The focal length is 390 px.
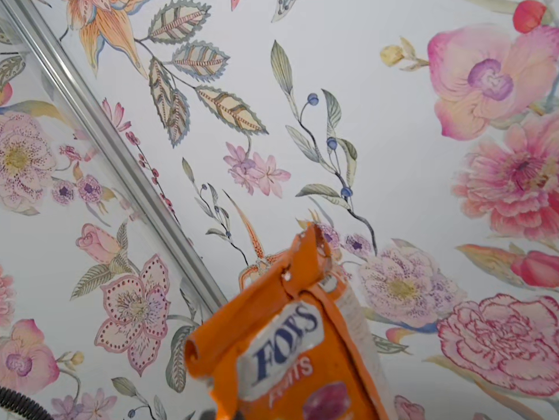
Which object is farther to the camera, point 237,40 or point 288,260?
point 237,40

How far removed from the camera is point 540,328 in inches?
16.84

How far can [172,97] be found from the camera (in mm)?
494

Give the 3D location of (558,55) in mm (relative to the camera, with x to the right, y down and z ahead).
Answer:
(184, -98, 297)

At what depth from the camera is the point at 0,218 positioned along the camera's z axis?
0.485 metres

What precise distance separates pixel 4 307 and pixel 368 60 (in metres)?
0.530

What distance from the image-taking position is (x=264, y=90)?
424mm

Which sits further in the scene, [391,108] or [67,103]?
[67,103]

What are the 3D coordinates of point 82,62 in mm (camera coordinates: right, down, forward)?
(-297, -208, 542)

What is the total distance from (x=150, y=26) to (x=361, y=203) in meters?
0.314

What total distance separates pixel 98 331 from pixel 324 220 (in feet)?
1.256

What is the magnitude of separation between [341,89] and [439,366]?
355 mm

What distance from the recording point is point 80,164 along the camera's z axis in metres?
0.575

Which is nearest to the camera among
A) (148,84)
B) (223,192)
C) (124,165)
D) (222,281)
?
(148,84)

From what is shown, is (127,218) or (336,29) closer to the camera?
(336,29)

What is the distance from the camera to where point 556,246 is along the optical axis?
14.77 inches

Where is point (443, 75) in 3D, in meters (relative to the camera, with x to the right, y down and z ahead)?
(0.127, -0.101, 0.337)

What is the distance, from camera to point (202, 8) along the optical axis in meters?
0.401

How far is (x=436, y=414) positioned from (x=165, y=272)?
1.494 ft

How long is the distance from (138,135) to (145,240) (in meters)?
0.173

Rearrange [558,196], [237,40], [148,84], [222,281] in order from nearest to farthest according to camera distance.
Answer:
[558,196]
[237,40]
[148,84]
[222,281]

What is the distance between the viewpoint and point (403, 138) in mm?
382

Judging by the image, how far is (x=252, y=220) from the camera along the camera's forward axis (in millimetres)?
556
